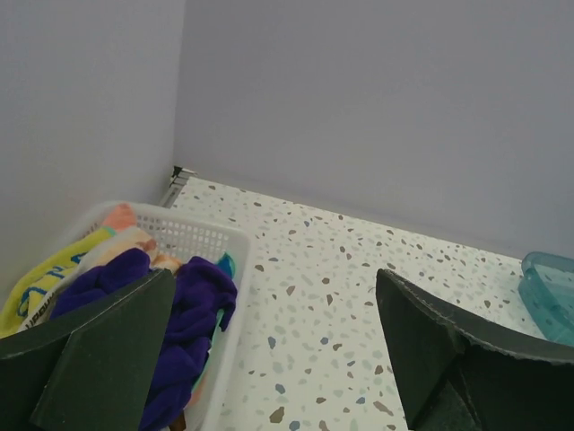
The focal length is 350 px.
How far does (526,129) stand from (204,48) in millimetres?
714

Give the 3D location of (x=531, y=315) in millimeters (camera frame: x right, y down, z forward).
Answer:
(515, 209, 746)

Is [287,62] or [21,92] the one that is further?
[287,62]

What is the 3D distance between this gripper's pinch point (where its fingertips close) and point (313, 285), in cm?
52.6

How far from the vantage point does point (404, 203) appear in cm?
88.7

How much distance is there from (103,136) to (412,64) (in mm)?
584

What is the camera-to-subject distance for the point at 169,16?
0.622m

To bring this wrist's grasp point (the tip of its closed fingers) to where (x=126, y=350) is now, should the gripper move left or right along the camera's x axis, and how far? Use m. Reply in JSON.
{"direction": "left", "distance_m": 0.042}

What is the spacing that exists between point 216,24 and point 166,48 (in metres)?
0.114

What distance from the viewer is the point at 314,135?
2.629ft

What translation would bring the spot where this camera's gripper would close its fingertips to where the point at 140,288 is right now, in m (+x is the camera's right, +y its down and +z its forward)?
(-0.043, -0.001, -0.032)

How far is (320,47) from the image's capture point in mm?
694

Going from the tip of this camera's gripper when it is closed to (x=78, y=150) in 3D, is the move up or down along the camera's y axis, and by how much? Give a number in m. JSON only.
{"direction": "up", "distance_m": 0.114}

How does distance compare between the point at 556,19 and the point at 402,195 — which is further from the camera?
the point at 402,195

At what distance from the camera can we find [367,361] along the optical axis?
56.1 cm

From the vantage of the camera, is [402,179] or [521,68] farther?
[402,179]

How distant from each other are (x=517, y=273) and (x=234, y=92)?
0.806 metres

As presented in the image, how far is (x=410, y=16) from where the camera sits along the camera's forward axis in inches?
25.70

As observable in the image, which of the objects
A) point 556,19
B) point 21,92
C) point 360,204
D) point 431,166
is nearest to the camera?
point 21,92

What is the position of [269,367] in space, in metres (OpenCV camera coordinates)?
(-0.034, 0.219, 0.511)

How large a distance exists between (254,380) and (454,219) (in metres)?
0.669

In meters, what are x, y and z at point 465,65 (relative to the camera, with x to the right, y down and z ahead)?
(0.346, -0.306, 0.693)

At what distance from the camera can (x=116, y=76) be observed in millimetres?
503

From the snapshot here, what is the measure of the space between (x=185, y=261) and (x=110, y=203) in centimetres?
15.0

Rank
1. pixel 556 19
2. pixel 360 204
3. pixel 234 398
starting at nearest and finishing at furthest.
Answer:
pixel 234 398 < pixel 556 19 < pixel 360 204

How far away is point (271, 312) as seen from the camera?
590 millimetres

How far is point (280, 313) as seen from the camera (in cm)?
59.2
